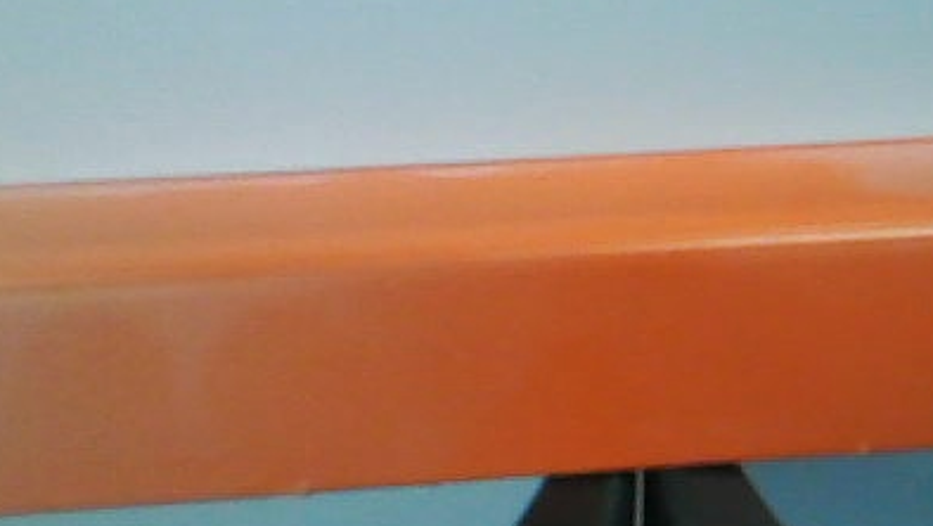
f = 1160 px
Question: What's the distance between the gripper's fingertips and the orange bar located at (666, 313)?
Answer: About 1.1 inches straight-line.

